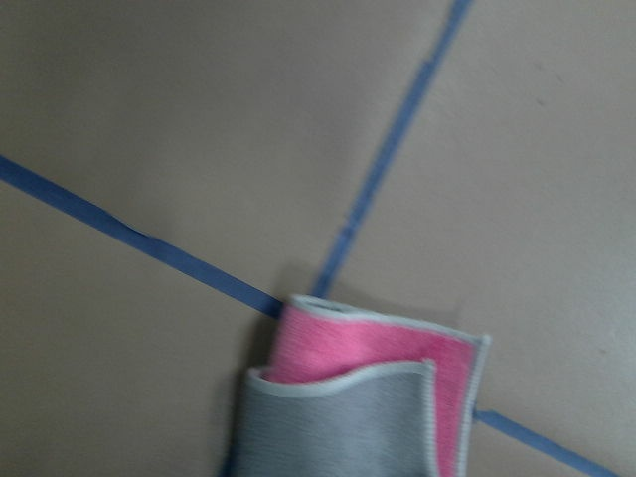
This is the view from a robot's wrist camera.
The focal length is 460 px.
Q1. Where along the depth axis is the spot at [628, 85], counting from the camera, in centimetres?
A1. About 29.8 centimetres from the camera.

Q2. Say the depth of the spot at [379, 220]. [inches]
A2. Roughly 10.2 inches.

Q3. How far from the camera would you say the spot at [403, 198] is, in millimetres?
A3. The depth is 262 millimetres.

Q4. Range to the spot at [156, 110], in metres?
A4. Approximately 0.223 metres.

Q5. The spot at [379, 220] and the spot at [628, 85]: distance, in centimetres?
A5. My estimate is 19.3 centimetres.

